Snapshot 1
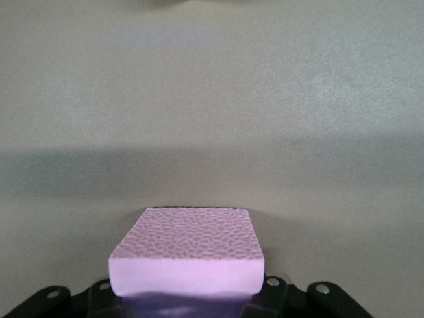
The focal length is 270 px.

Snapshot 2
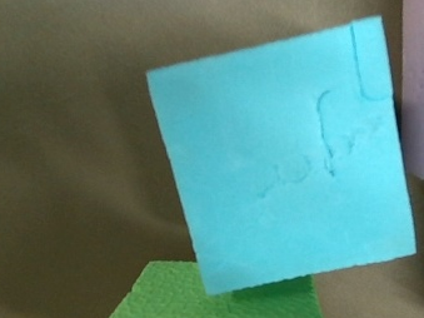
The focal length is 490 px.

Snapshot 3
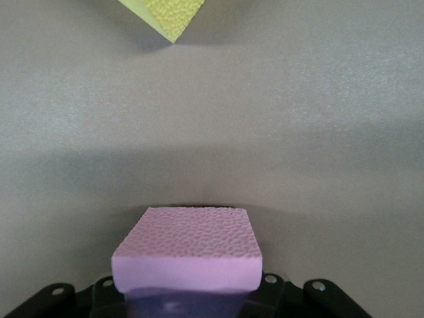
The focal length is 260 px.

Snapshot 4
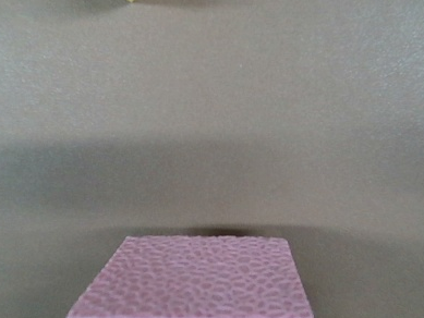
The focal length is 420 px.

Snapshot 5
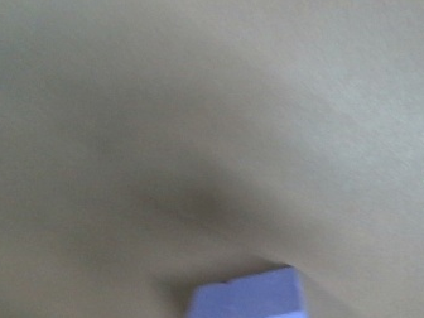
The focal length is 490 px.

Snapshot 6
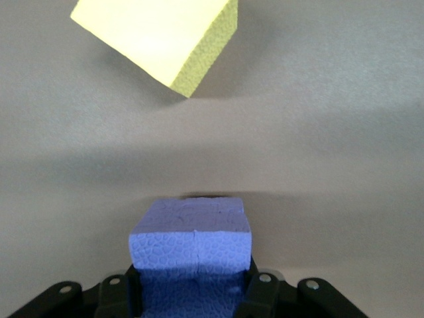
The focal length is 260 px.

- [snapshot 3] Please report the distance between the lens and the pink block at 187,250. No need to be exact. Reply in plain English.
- The depth of the pink block at 187,250 is 10cm.
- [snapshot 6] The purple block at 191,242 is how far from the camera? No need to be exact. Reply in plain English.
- The z-distance from the camera to the purple block at 191,242 is 12cm.
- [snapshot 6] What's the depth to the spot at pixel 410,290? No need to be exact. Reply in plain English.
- Relative to the camera, the spot at pixel 410,290 sits at a depth of 19cm.
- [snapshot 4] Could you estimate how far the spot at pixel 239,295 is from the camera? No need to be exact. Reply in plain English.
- The spot at pixel 239,295 sits 11cm from the camera.
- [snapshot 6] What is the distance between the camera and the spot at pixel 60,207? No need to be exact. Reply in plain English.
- Looking through the camera, the spot at pixel 60,207 is about 21cm away.
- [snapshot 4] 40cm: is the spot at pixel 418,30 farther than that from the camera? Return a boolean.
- False
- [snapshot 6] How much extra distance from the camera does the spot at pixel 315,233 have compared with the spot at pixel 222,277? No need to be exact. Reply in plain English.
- The spot at pixel 315,233 sits deeper in the scene than the spot at pixel 222,277, by 7cm.
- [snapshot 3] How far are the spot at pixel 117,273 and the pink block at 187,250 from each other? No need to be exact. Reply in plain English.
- The pink block at 187,250 lies at a distance from the spot at pixel 117,273 of about 3cm.
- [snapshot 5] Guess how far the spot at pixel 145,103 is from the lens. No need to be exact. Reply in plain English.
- The z-distance from the camera to the spot at pixel 145,103 is 27cm.
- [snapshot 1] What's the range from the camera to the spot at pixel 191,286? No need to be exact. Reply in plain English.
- Seen from the camera, the spot at pixel 191,286 lies at a depth of 10cm.
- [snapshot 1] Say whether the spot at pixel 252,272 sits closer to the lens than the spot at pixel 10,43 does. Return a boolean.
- True
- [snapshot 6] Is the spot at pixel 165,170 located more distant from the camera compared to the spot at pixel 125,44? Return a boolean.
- True
